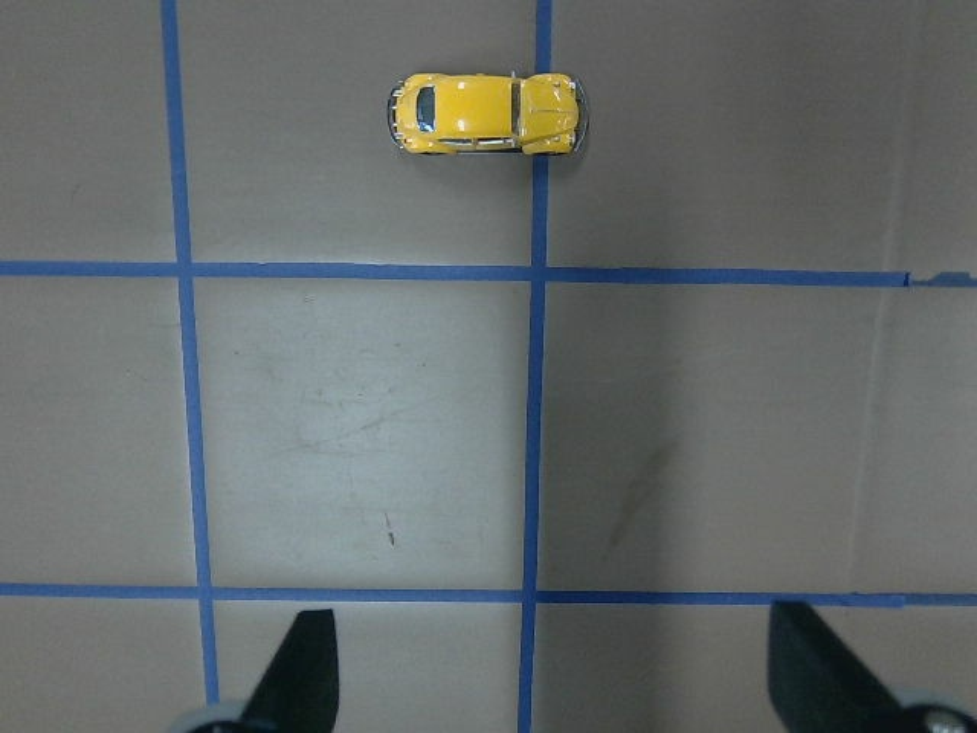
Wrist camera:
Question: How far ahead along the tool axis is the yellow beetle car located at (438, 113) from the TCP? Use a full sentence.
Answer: The yellow beetle car located at (438, 113) lies ahead of the gripper tips, along the gripper axis, by 0.288 metres.

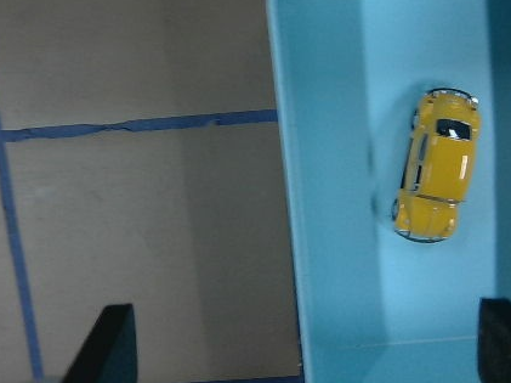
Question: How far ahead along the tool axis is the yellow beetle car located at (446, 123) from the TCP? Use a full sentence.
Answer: The yellow beetle car located at (446, 123) lies ahead of the gripper tips, along the gripper axis, by 0.260 metres.

